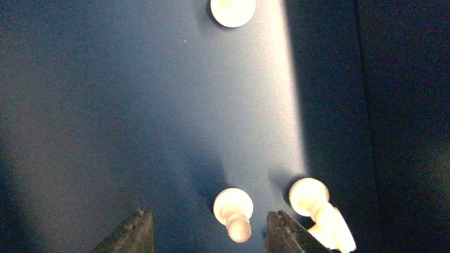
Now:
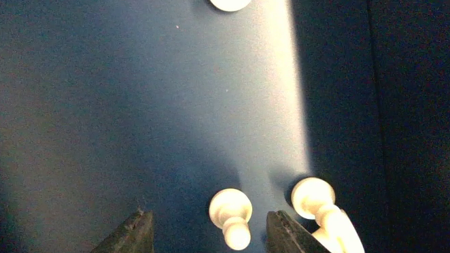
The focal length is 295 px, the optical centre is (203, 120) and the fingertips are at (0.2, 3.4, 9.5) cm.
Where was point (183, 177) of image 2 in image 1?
[185, 178]
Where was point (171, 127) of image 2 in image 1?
[175, 131]
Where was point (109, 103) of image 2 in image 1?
[115, 109]
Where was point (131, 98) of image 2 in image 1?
[136, 105]
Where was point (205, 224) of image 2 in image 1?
[208, 221]
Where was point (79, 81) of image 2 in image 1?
[87, 86]
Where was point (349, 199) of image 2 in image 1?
[342, 197]
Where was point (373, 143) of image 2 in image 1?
[363, 143]
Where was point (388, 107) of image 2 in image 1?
[377, 106]
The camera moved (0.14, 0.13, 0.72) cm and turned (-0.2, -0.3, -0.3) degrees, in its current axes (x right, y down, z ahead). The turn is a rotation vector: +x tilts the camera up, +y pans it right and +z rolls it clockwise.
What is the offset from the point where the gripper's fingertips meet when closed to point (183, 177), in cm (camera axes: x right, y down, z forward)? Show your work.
In image 1: (185, 178)
Lens distortion: small
Corrected for the turn = (185, 178) rotated by (0.2, 0.3, 0.3) degrees = (186, 177)
Disparity in x = 186 − 183 = 3 px, too small to triangulate
Depth by eye ≈ 10.9 cm
Right of the camera = (x − centre x) × depth / focal length = (183 − 203) × 10.9 / 295 = -0.7 cm
Down from the camera = (y − centre y) × depth / focal length = (177 − 120) × 10.9 / 295 = 2.1 cm
From the fingertips = (right, down, depth) − fingertips = (-0.7, 2.1, 10.9) − (0.2, 3.4, 9.5) = (-0.9, -1.3, 1.4) cm
Between the fingers? no
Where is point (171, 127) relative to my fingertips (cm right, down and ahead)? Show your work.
In image 1: (175, 131)
Lens distortion: small
Corrected for the turn = (175, 131) rotated by (0.2, 0.3, 0.3) degrees = (177, 130)
Disparity in x = 177 − 171 = 6 px, too small to triangulate
Depth by eye ≈ 10.5 cm
Right of the camera = (x − centre x) × depth / focal length = (171 − 203) × 10.5 / 295 = -1.1 cm
Down from the camera = (y − centre y) × depth / focal length = (127 − 120) × 10.5 / 295 = 0.2 cm
From the fingertips = (right, down, depth) − fingertips = (-1.1, 0.2, 10.5) − (0.2, 3.4, 9.5) = (-1.3, -3.2, 1.0) cm
Between the fingers? no
